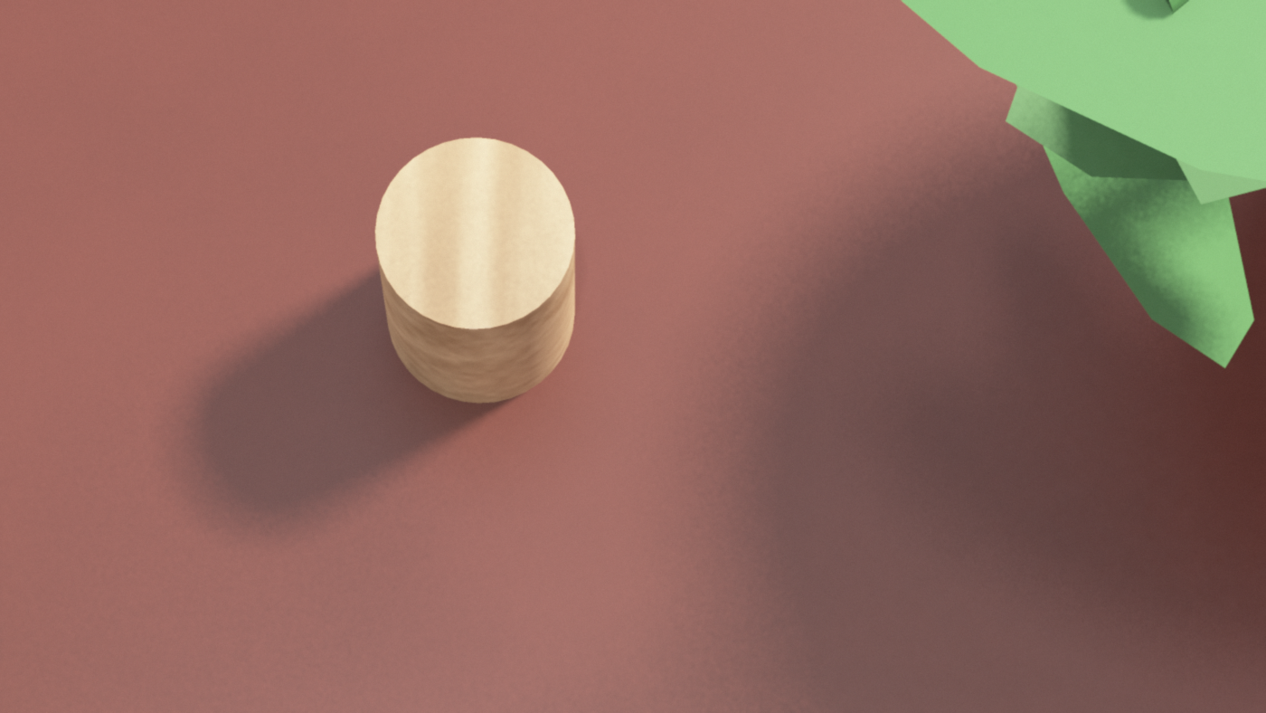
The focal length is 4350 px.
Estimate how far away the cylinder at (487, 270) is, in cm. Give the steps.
Actual span ≈ 2.6 cm
Edge pixels: (380, 270), (574, 270)
Apparent span = 574 − 380 = 194 px
Depth = focal length × actual span / apparent span = 4350 × 2.6 / 194 = 58.3 cm
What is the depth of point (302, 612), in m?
0.610
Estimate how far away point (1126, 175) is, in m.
0.334
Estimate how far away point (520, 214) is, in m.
0.584
